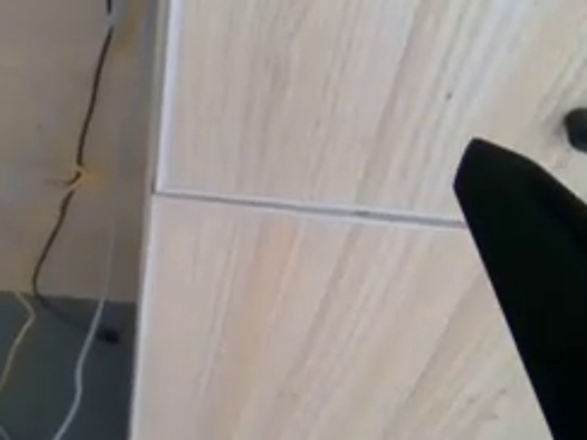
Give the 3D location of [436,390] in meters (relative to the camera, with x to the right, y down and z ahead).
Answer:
(0.089, 0.112, 0.557)

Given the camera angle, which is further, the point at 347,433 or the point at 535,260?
the point at 347,433

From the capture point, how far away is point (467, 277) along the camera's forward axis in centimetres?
47.2

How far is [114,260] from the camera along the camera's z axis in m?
1.153

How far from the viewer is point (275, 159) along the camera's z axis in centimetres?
38.3

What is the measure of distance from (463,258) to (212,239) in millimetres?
134

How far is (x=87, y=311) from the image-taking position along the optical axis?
1.197 m

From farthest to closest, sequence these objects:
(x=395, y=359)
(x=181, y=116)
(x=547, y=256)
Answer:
1. (x=395, y=359)
2. (x=181, y=116)
3. (x=547, y=256)

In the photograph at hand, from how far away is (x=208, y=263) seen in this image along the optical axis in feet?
1.482

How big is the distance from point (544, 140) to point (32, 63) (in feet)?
2.141

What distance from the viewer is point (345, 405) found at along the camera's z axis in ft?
1.869

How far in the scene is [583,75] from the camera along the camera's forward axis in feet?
1.148

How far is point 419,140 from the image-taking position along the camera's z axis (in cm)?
37.7

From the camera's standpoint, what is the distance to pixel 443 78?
34.4 cm

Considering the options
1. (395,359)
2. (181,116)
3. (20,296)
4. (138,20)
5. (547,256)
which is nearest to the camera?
(547,256)

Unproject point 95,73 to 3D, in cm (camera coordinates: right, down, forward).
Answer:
(-22.7, -16.9, 88.5)

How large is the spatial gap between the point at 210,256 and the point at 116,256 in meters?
0.733

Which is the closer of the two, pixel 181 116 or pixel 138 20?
pixel 181 116

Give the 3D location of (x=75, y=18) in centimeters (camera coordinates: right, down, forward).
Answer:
(-23.4, -22.0, 82.9)

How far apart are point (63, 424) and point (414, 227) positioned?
821 mm

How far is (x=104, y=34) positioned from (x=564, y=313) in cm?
80.4

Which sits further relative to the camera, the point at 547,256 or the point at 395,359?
the point at 395,359

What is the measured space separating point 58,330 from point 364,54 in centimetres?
95.3
